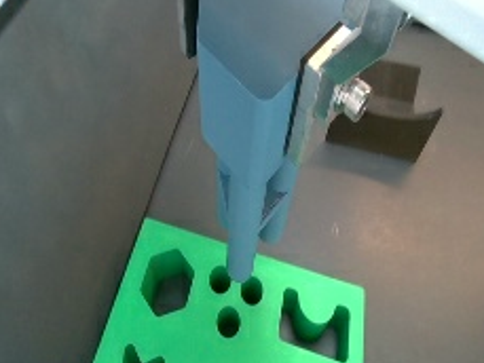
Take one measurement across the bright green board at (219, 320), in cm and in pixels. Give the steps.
True size ≈ 23.7 cm
Endpoints: (108, 320), (362, 320)
Apparent size = 362 - 108 = 254 px
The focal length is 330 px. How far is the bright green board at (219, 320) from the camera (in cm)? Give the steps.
Depth = focal length * true size / apparent size = 330 * 23.7 / 254 = 30.8 cm
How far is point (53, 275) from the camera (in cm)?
32.6
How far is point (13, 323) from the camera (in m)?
0.296
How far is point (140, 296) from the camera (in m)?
0.322
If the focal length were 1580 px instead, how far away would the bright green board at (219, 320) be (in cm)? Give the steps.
Depth = focal length * true size / apparent size = 1580 * 23.7 / 254 = 147.4 cm
